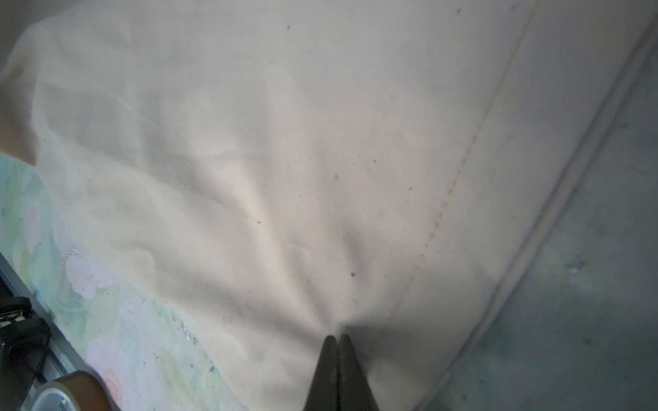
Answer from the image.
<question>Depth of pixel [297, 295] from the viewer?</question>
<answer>~99mm</answer>
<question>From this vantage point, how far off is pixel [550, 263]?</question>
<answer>~71mm</answer>
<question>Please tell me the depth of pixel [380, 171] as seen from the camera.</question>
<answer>~85mm</answer>
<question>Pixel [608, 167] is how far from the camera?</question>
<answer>~66mm</answer>
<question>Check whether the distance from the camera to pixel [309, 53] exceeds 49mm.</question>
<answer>yes</answer>
